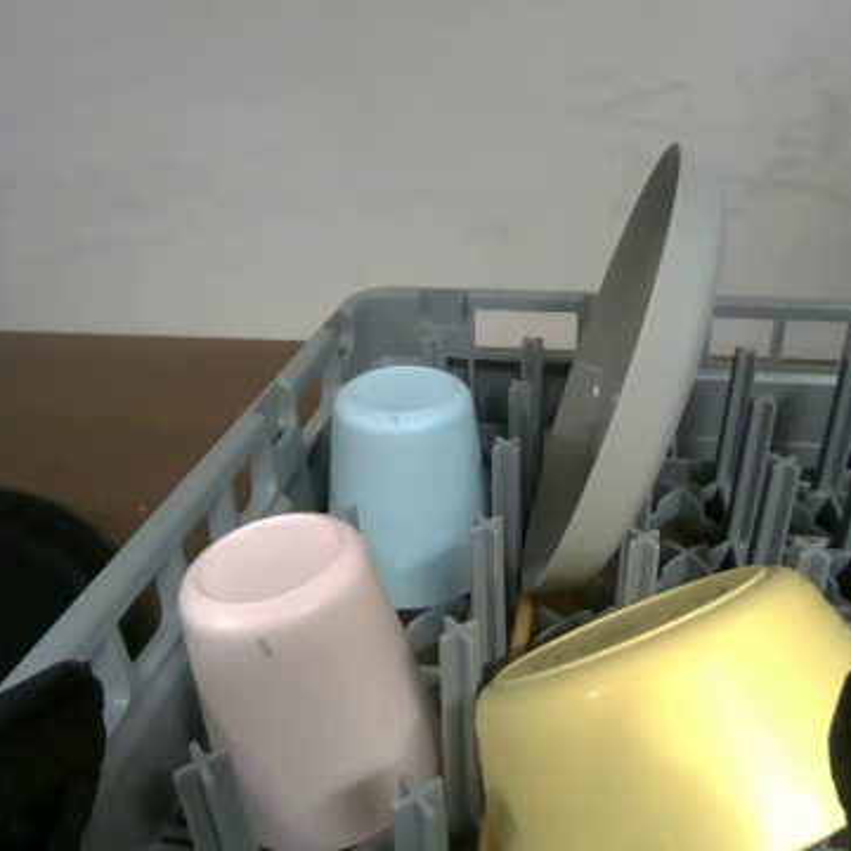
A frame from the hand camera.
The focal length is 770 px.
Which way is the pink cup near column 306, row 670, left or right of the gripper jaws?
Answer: left
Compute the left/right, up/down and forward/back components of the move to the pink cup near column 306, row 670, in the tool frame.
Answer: left 4.4 cm, down 8.0 cm, forward 9.3 cm
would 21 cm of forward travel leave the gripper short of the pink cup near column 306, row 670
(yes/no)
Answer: no
